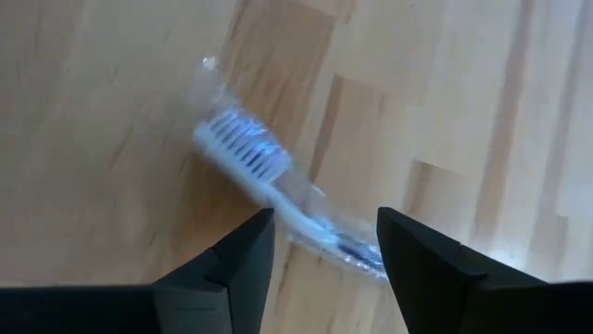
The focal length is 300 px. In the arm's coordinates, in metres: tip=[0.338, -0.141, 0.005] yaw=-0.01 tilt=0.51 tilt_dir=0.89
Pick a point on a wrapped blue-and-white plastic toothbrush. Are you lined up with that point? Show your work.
Wrapped blue-and-white plastic toothbrush: at (277, 206)
Going straight down, the gripper lands at: (325, 216)
Offset right in the picture ~ -0.020 m
Offset up in the picture ~ 0.005 m
Picture right, in the arm's axes = (cos(yaw), sin(yaw)) = (cos(-0.01), sin(-0.01)) = (1.000, -0.010)
Picture up, in the arm's axes = (-sin(yaw), cos(yaw)) = (0.010, 1.000)
Move = offset right * picture right + offset up * picture up = -0.020 * (1.000, -0.010) + 0.005 * (0.010, 1.000) = (-0.020, 0.005) m
Target = tip + move = (0.338, -0.141) + (-0.020, 0.005) = (0.318, -0.136) m
Distance to move = sqrt((-0.020)**2 + 0.005**2) = 0.021 m
Lined up (within 0.02 m)? 0.021 >= 0.02, so no
